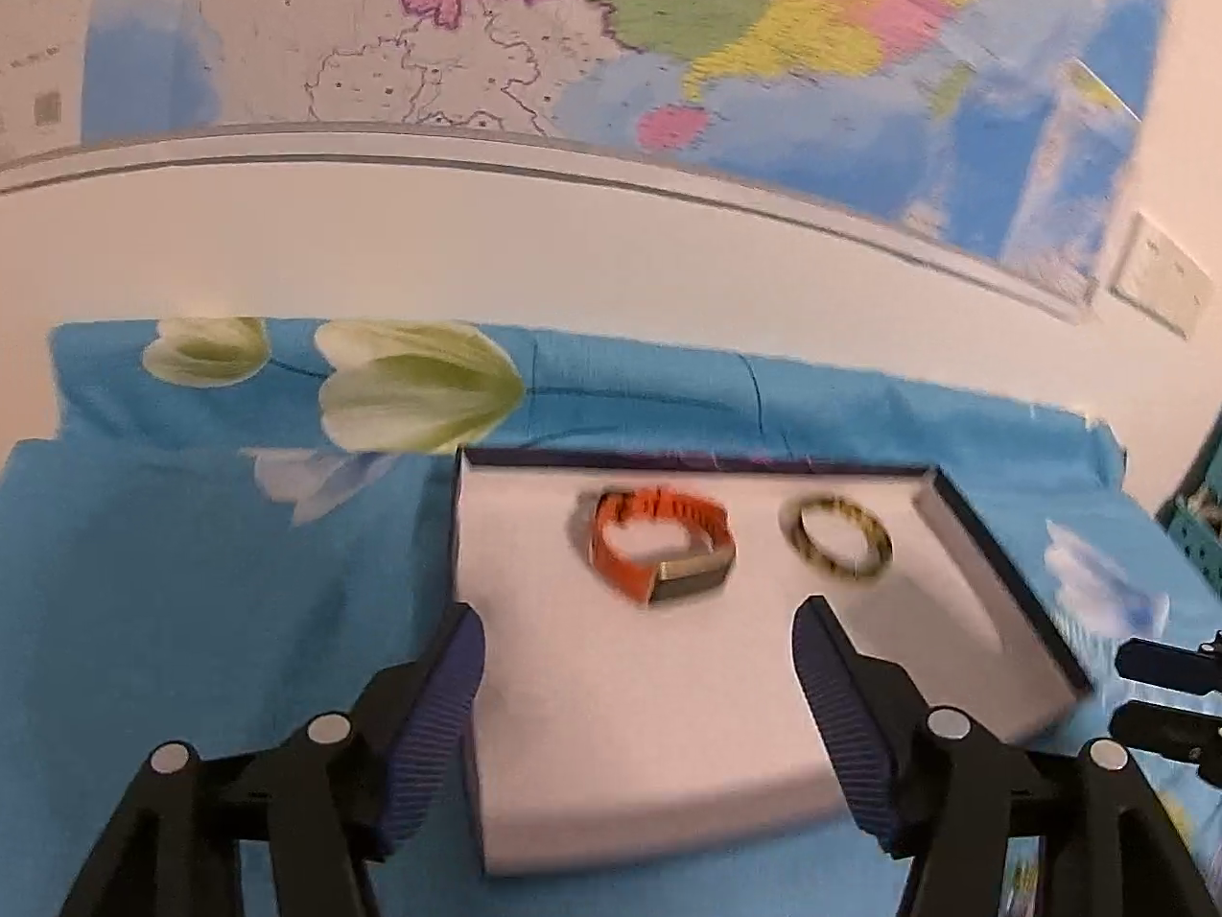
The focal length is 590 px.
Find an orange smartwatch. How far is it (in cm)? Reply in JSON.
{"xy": [692, 574], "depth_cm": 24.3}
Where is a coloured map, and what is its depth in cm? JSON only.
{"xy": [916, 36], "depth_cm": 25.8}
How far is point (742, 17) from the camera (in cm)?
24.5
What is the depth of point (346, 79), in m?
0.226
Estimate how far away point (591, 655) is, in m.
0.224
